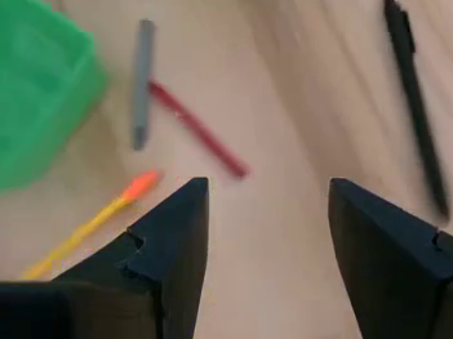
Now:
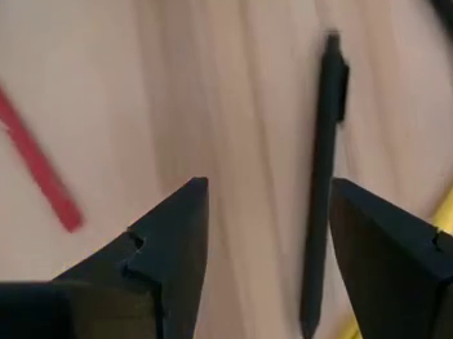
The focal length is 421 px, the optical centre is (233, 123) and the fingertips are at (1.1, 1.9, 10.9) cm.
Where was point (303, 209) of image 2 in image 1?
[407, 119]
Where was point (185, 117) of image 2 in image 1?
[300, 80]
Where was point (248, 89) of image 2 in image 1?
[341, 52]
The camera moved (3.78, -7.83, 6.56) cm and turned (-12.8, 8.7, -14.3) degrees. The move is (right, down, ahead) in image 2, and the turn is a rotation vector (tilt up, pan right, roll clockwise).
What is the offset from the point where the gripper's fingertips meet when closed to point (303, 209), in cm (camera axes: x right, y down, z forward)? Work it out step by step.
Same point in image 1: (407, 119)
Lens distortion: small
With the camera's turn undone = (407, 119) rotated by (12.8, -8.7, 14.3) degrees = (346, 61)
Parallax in y = 61 - 209 = -148 px
Pixels from centre = 61 - 123 = -62 px
Depth = (focal length · move down - pixels from centre · move ahead) / parallax = (421 · (-7.83) - (-62) · 6.56) / (-148) = (-3296.43 - (-406.72)) / (-148) = -2889.71 / (-148) = 19.5 cm
Right of the camera = (x - centre x) · depth / focal length = (303 - 233) · 19.5 / 421 = 3.2 cm
Down from the camera = (y - centre y) · depth / focal length = (209 - 123) · 19.5 / 421 = 4.0 cm
From the fingertips = (right, down, depth) - fingertips = (3.2, 4.0, 19.5) - (1.1, 1.9, 10.9) = (2.1, 2.1, 8.6) cm
Between the fingers? no
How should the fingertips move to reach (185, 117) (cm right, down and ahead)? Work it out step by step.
Same point in image 1: (300, 80)
Lens distortion: small
With the camera's turn undone = (300, 80) rotated by (12.8, -8.7, 14.3) degrees = (258, -6)
Parallax in y = -6 - 117 = -123 px
Pixels from centre = -6 - 123 = -129 px
Depth = (focal length · move down - pixels from centre · move ahead) / parallax = (421 · (-7.83) - (-129) · 6.56) / (-123) = (-3296.43 - (-846.24)) / (-123) = -2450.19 / (-123) = 19.9 cm
Right of the camera = (x - centre x) · depth / focal length = (185 - 233) · 19.9 / 421 = -2.3 cm
Down from the camera = (y - centre y) · depth / focal length = (117 - 123) · 19.9 / 421 = -0.3 cm
From the fingertips = (right, down, depth) - fingertips = (-2.3, -0.3, 19.9) - (1.1, 1.9, 10.9) = (-3.4, -2.2, 9.0) cm
Between the fingers? no
